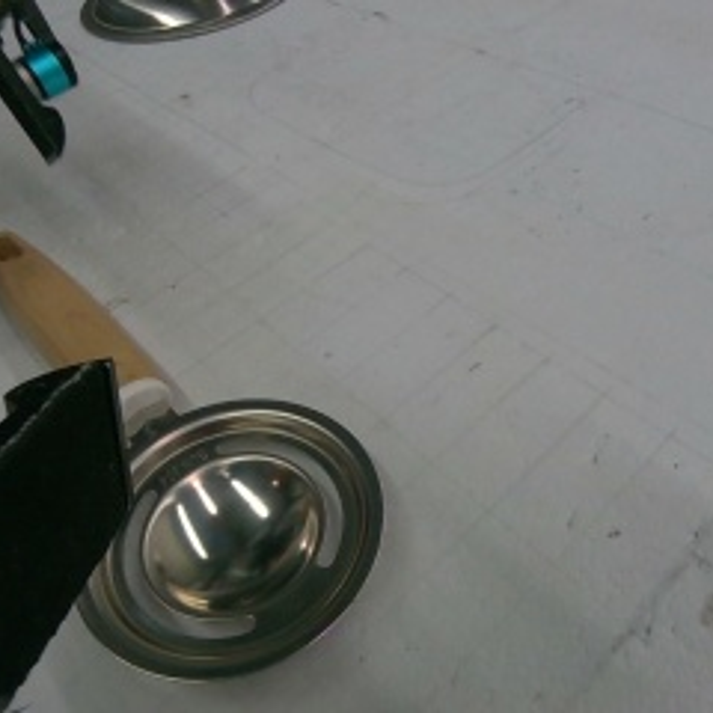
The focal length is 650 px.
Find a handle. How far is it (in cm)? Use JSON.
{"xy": [75, 334], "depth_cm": 19.0}
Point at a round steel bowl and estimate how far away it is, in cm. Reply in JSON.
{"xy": [233, 571], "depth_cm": 15.0}
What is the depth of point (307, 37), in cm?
34.7
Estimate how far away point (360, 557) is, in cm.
15.0
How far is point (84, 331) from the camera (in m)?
0.190
